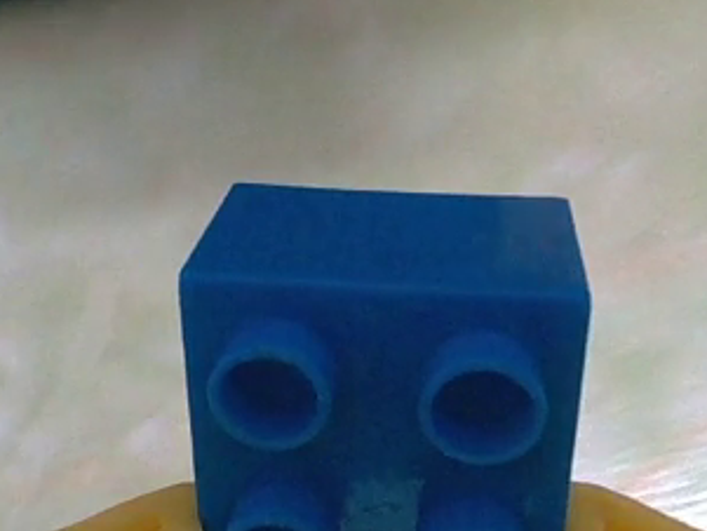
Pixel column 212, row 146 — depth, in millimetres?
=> 176 millimetres from the camera.
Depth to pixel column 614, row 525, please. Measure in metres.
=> Maybe 0.082 metres.
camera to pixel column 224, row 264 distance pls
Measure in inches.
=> Around 3.0 inches.
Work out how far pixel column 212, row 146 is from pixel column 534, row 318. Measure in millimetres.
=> My estimate is 114 millimetres.
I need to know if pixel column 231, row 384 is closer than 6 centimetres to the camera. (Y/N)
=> N
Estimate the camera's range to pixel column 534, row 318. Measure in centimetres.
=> About 7.4 centimetres from the camera.
